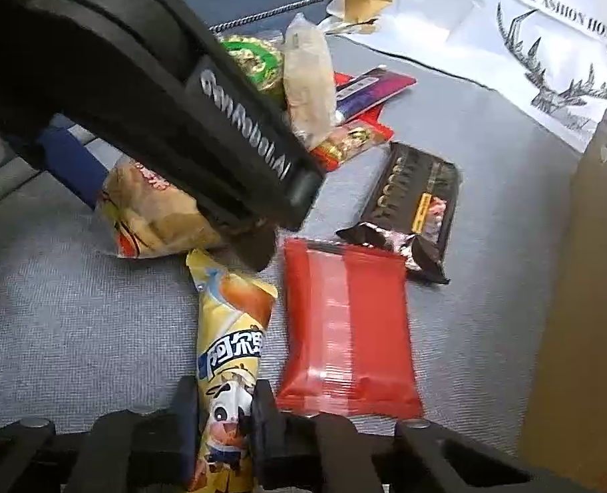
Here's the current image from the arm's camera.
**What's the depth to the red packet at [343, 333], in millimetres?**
approx. 188 millimetres

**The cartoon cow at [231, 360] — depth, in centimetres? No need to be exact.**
approx. 13 centimetres

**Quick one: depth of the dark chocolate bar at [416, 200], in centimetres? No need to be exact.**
approx. 26 centimetres

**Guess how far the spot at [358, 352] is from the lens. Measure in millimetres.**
approx. 184 millimetres

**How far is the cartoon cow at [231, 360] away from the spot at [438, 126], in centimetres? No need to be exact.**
approx. 29 centimetres

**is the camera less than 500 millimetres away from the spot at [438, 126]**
yes

